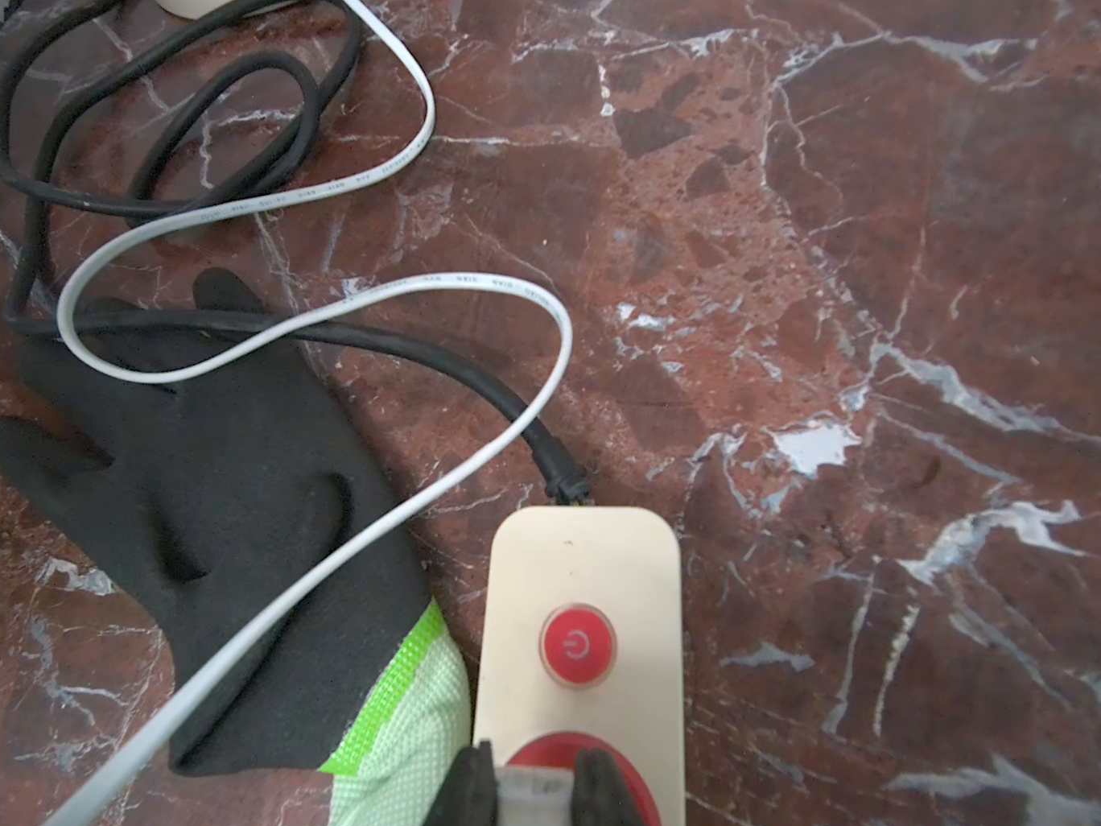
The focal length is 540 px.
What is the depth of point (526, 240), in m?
0.203
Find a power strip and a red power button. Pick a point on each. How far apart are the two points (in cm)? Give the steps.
Power strip: pixel (582, 559), depth ≈ 12.9 cm
Red power button: pixel (577, 646), depth ≈ 12.2 cm
Difference across the image ≈ 1.7 cm
Depth difference = 12.9 - 12.2 = 0.7 cm
Distance = √(difference across the image² + depth difference²) = √(1.7² + 0.7²) = 1.8 cm
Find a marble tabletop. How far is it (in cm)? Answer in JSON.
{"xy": [944, 307], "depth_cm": 15.9}
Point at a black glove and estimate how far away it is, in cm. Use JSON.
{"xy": [210, 475], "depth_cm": 18.4}
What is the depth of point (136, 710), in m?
0.175
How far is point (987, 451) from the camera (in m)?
0.144
